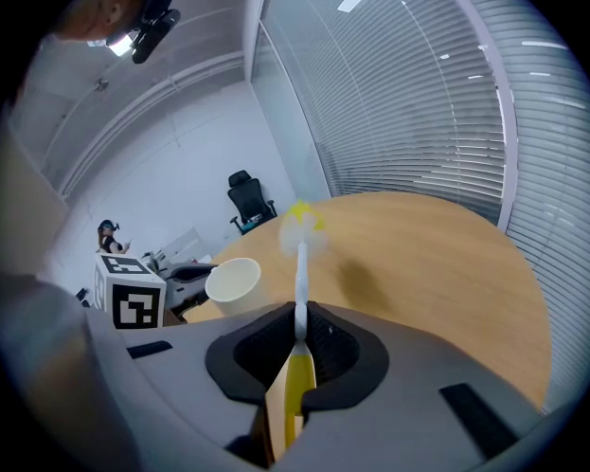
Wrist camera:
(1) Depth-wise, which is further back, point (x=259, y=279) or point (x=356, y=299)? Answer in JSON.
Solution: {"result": "point (x=356, y=299)"}
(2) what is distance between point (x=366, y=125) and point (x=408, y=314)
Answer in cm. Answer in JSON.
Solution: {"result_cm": 76.0}
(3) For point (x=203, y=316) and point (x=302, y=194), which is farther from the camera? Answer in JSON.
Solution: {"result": "point (x=302, y=194)"}
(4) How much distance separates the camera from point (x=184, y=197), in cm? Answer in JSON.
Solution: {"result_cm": 193.8}
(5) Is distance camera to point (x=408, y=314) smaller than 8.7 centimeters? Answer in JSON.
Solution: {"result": false}
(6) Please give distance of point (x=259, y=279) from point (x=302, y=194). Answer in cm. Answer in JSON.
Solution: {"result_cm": 179.2}
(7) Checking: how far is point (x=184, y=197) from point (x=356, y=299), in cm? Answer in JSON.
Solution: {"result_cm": 264.3}
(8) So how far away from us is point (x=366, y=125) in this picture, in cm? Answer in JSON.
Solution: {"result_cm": 53.2}
